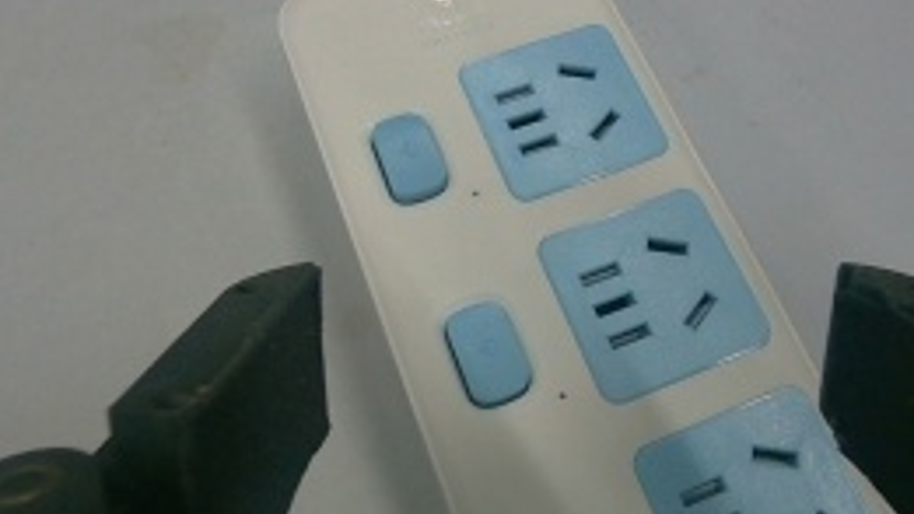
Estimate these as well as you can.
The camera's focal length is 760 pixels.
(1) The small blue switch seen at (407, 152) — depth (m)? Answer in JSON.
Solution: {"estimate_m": 0.146}
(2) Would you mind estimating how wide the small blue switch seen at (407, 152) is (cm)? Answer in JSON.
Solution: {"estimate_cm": 1.1}
